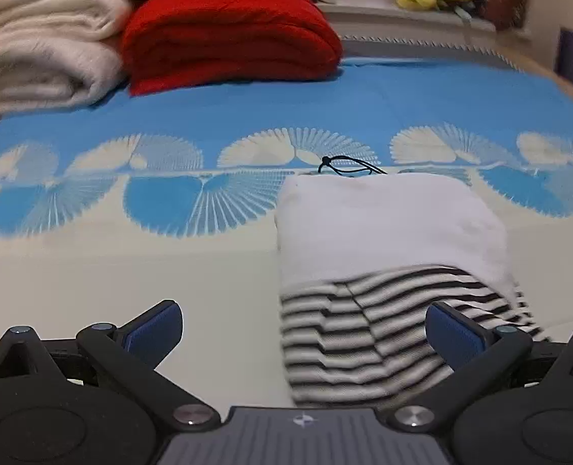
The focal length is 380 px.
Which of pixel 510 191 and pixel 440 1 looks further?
pixel 440 1

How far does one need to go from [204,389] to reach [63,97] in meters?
0.89

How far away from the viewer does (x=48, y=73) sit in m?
0.81

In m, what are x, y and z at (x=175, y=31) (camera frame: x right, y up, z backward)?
(-0.280, 0.490, -0.801)

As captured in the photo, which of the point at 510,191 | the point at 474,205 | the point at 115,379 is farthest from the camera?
the point at 510,191

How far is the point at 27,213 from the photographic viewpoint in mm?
542

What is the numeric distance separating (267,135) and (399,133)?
26.7 centimetres

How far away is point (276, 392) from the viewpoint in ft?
1.07

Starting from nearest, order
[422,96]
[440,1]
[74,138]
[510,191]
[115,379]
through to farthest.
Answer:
[115,379] → [510,191] → [74,138] → [422,96] → [440,1]

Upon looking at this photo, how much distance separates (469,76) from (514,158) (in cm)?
50.4

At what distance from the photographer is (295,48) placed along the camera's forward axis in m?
0.88

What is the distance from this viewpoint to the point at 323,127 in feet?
2.42

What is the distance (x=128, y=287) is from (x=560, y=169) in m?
0.80

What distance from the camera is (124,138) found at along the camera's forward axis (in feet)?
2.36

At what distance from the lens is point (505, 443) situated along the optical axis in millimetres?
47

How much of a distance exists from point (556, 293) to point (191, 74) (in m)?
0.94

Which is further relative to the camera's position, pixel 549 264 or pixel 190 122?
pixel 190 122

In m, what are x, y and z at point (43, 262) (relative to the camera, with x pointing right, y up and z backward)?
(-0.350, -0.046, -0.458)

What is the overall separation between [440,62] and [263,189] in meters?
0.90

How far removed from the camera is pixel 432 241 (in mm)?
378

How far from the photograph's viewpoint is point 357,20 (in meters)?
1.24

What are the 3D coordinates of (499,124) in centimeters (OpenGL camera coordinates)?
(50.2, 25.3, -76.0)
